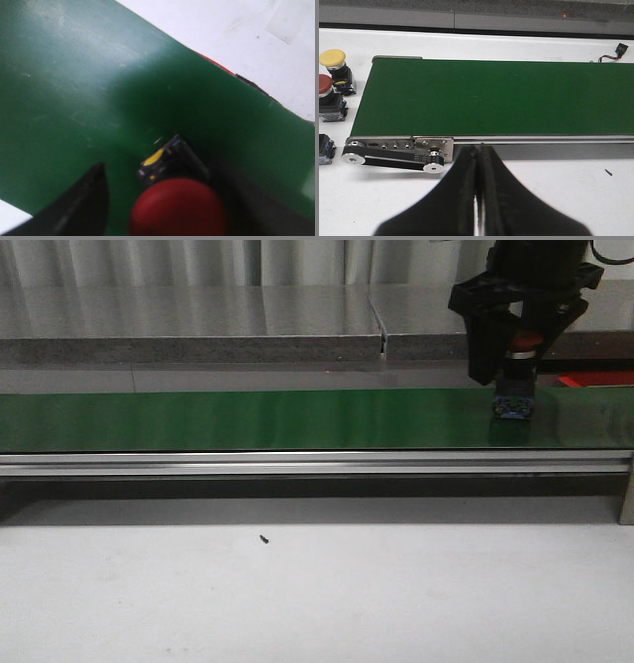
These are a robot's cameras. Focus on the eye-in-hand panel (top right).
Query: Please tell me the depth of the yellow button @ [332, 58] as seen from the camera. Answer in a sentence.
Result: The camera sees the yellow button @ [332, 58] at a depth of 378 millimeters.
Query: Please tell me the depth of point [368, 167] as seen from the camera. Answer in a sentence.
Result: The camera sees point [368, 167] at a depth of 350 millimeters.
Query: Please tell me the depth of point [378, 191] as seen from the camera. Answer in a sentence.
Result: The camera sees point [378, 191] at a depth of 331 millimeters.
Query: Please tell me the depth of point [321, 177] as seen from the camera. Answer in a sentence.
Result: The camera sees point [321, 177] at a depth of 335 millimeters.
